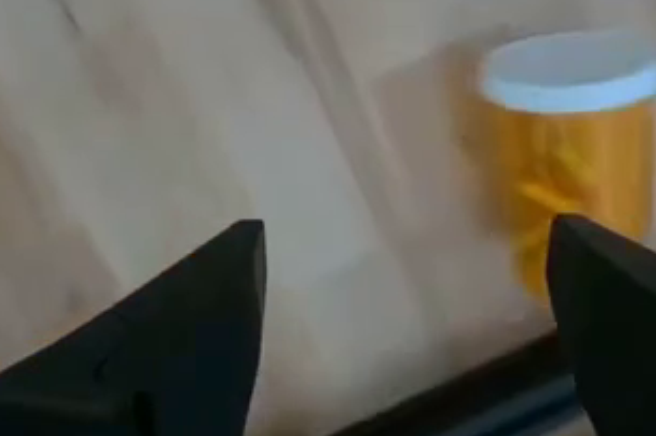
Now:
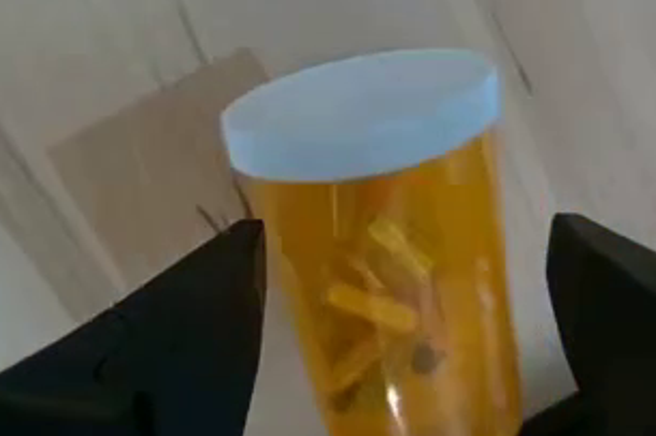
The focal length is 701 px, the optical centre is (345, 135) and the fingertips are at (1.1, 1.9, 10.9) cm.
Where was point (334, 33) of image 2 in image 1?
[556, 16]
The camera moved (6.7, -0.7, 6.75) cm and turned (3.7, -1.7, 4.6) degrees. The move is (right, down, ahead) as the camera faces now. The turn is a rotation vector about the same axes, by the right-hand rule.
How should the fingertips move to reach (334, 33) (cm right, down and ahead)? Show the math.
Same point in image 1: (556, 16)
Lens distortion: small
Corrected for the turn = (556, 16) rotated by (-3.7, 1.7, -4.6) degrees = (568, 44)
Parallax in x = 568 - 334 = 234 px
Pixels from centre = 568 - 345 = 223 px
Depth = (focal length * move right - pixels from centre * move ahead) / parallax = (701 * 6.7 - 223 * 6.75) / 234 = (4696.7 - 1505.25) / 234 = 3191.45 / 234 = 13.6 cm
Right of the camera = (x - centre x) * depth / focal length = (334 - 345) * 13.6 / 701 = -0.2 cm
Down from the camera = (y - centre y) * depth / focal length = (33 - 135) * 13.6 / 701 = -2.0 cm
Offset = (right, down, depth) - fingertips = (-0.2, -2.0, 13.6) - (1.1, 1.9, 10.9) = (-1.3, -3.9, 2.7) cm
If I closed now, would that point be between the fingertips? no
